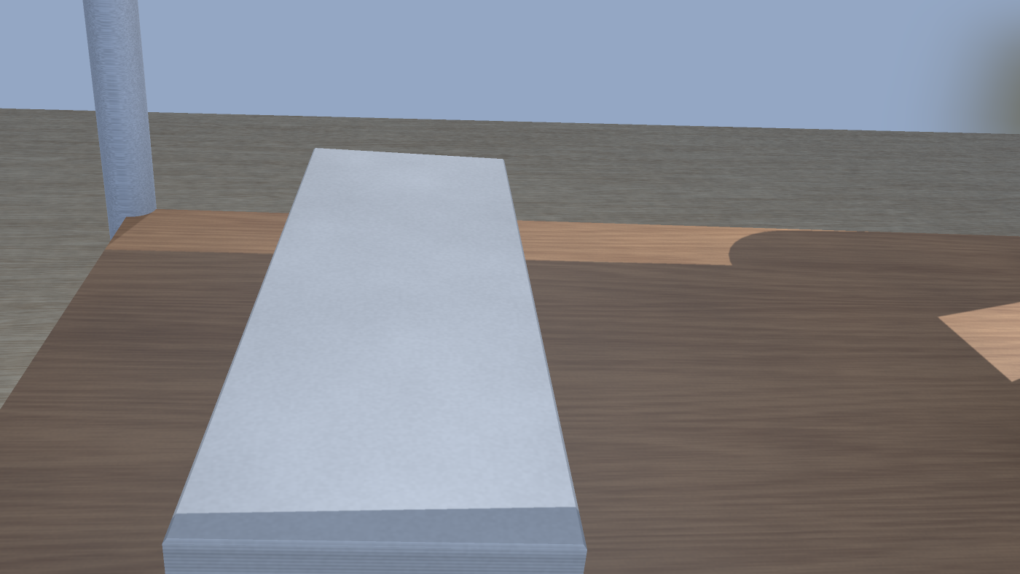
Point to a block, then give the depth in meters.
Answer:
[387, 390], 0.127 meters

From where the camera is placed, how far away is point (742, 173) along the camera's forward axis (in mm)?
4411

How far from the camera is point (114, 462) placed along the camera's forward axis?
183 mm

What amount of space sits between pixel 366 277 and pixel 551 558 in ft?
0.232

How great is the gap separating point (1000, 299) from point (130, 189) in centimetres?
28.1

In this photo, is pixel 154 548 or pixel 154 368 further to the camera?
pixel 154 368

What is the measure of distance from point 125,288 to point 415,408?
0.157 m

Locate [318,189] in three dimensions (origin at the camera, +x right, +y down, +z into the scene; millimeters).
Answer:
(-41, -21, 194)

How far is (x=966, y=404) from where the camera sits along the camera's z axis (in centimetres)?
23.2

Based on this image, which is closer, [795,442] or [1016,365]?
[795,442]

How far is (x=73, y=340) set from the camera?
22.3 cm

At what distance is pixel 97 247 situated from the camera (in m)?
3.064

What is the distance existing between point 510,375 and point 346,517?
0.038 m

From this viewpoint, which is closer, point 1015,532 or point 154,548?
point 154,548

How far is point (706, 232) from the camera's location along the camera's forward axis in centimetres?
32.5

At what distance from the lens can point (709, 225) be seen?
12.264ft

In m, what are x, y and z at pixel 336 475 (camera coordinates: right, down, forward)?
(-0.021, 0.023, 0.109)

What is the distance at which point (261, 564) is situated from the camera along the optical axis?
0.099 meters
